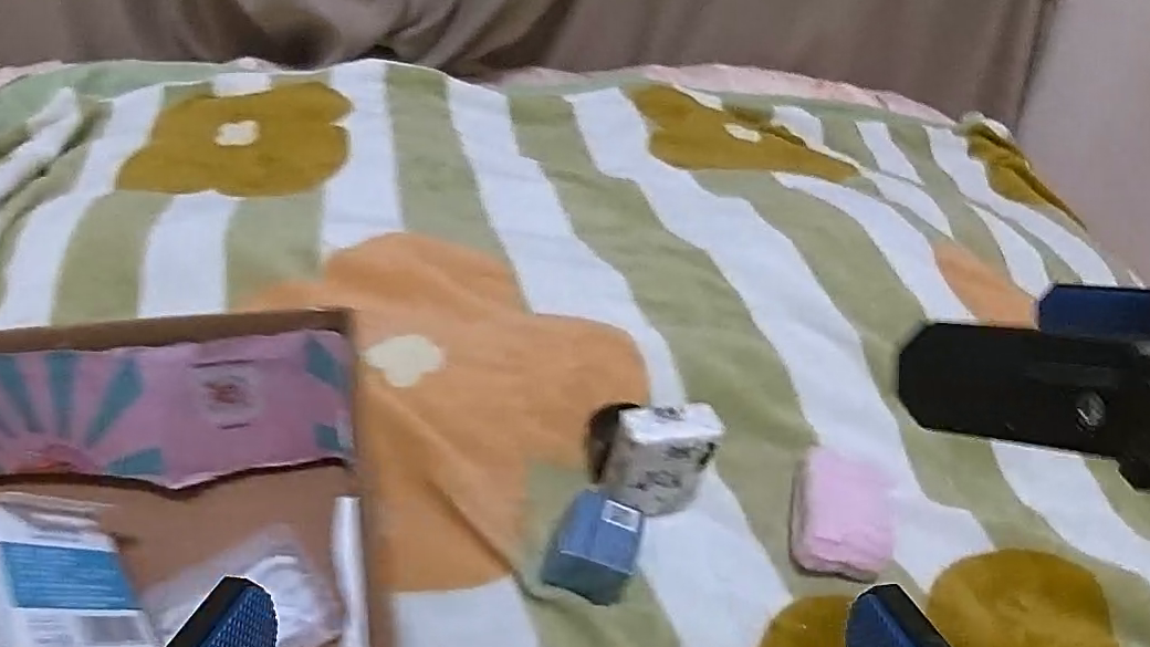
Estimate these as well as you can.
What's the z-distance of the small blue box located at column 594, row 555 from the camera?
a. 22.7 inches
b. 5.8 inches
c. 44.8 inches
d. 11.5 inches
d
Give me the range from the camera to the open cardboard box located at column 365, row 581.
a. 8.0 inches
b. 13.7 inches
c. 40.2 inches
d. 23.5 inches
a
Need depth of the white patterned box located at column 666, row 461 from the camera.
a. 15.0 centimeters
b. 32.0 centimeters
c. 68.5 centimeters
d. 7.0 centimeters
b
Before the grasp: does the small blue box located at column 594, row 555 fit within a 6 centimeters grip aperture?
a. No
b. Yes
b
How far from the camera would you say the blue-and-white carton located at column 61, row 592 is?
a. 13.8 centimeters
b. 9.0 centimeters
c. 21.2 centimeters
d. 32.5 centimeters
c
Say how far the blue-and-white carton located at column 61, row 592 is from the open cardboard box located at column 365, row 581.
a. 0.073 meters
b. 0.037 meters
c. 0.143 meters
c
